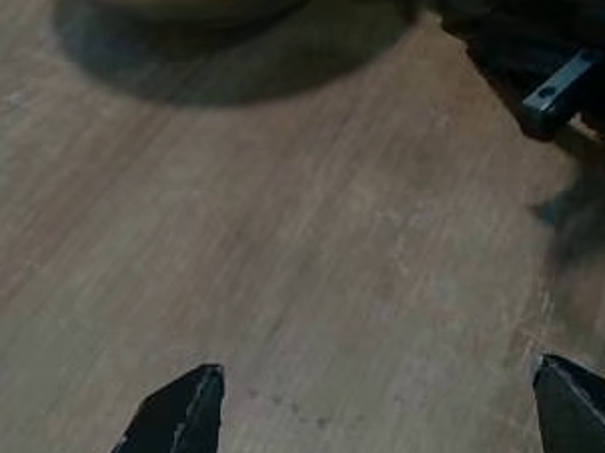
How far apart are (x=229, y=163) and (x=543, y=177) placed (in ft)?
0.37

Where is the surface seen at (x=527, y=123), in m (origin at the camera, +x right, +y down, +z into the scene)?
(0.069, -0.031, 0.251)

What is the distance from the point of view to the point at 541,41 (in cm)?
27.1

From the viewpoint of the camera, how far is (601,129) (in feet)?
0.92

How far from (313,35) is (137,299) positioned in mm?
137

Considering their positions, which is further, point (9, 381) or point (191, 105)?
point (191, 105)

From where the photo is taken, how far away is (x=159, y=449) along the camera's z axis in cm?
8.2

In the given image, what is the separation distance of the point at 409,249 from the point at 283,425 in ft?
0.24

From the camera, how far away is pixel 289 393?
0.24 metres

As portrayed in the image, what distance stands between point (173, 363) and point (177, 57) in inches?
5.53

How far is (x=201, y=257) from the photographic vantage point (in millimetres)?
273

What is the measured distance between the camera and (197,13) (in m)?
0.32

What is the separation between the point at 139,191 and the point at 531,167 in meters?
0.14

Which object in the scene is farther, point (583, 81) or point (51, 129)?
point (51, 129)

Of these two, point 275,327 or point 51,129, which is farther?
point 51,129

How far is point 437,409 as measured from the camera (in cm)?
23.5

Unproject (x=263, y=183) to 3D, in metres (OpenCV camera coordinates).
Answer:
(-0.014, -0.015, 0.290)

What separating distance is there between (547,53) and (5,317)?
197 mm

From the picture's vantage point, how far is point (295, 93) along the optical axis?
31.6 centimetres

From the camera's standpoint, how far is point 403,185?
28.5cm

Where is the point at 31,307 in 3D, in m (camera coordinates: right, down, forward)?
(-0.089, 0.027, 0.266)
